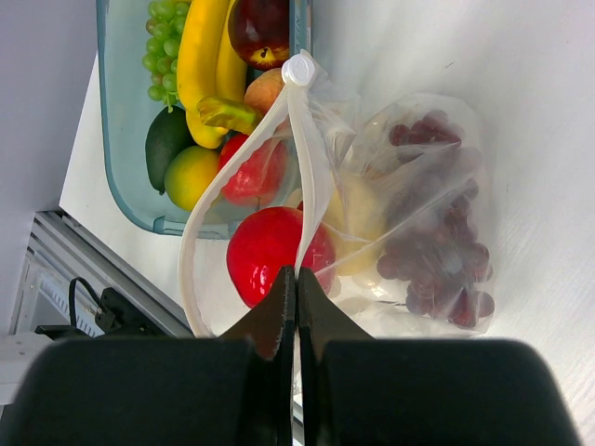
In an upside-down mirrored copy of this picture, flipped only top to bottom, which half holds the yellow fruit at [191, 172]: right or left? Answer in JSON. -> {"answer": "left"}
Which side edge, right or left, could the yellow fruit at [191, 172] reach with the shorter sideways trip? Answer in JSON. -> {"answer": "left"}
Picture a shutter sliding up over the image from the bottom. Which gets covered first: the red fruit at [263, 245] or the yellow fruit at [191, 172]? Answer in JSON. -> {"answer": "the red fruit"}
